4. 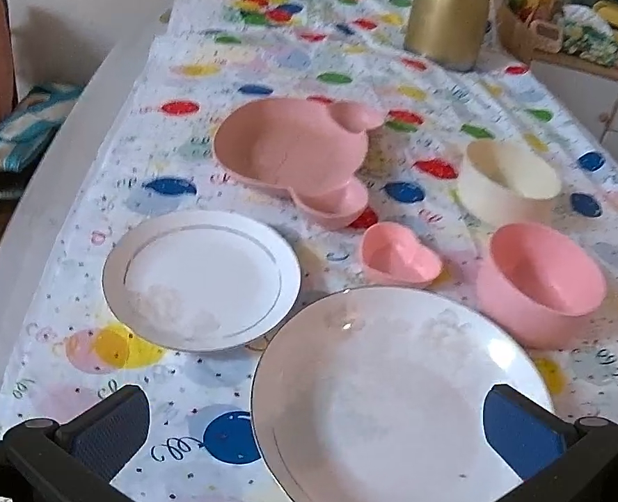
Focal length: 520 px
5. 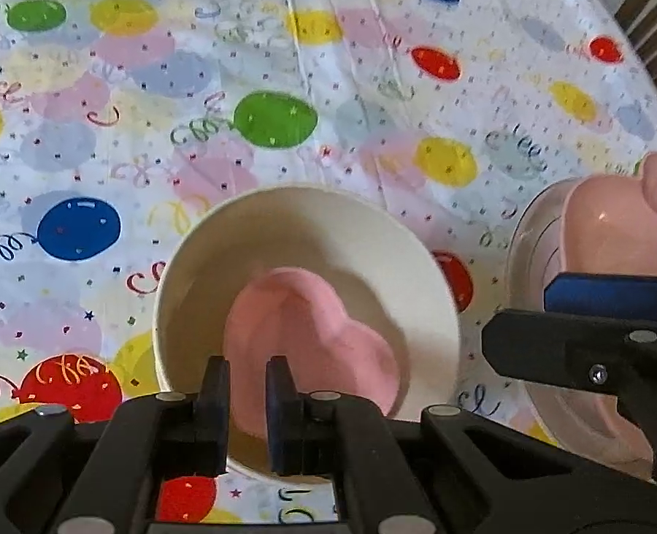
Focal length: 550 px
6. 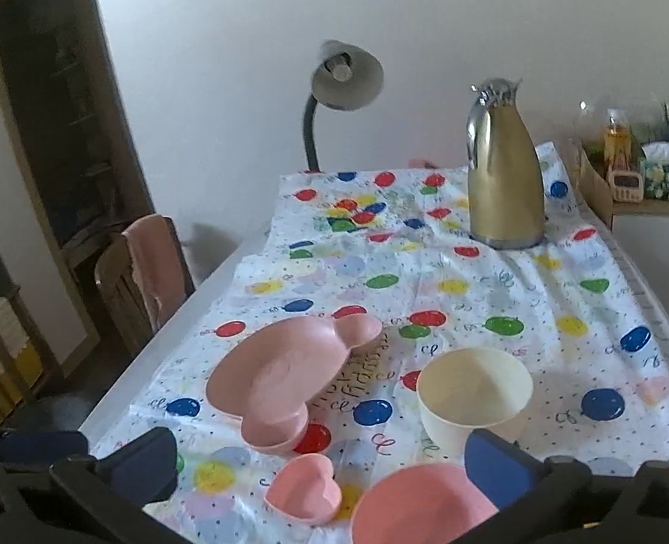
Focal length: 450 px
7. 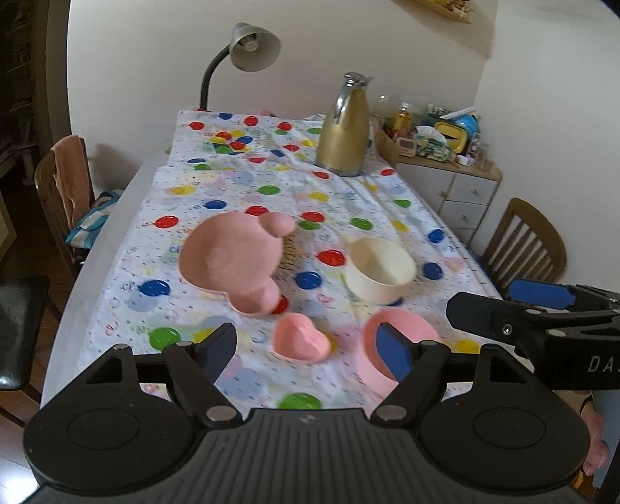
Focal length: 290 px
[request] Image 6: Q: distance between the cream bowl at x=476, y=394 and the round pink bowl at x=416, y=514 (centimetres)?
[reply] 16.2
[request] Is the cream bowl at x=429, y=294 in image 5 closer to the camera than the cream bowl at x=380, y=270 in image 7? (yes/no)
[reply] yes
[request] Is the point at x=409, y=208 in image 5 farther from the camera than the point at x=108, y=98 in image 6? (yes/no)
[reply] no
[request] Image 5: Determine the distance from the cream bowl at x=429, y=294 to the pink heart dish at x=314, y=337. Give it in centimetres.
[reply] 5.2
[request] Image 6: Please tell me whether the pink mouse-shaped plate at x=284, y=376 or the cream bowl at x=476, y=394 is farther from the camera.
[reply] pink mouse-shaped plate
